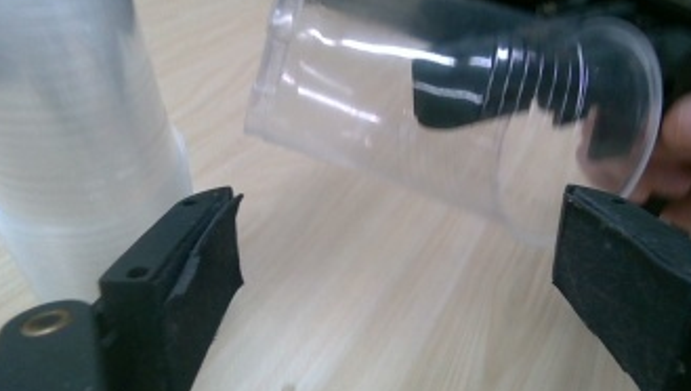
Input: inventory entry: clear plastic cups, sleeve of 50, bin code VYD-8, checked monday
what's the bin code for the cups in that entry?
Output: it's VYD-8
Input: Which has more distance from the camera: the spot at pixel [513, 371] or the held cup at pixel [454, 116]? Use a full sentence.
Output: Of the two, the held cup at pixel [454, 116] and the spot at pixel [513, 371], the farther is the spot at pixel [513, 371].
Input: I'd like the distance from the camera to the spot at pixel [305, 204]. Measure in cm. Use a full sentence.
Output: Measured from the camera, the spot at pixel [305, 204] is 30.0 cm away.
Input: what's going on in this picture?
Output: a hand on the right holds a clear plastic cup tipped on its side over a pale wood-grain surface, with a stack of translucent cups on the left and two black gripper jaws in front.
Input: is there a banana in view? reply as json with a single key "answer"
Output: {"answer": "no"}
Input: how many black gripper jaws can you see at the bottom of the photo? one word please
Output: two
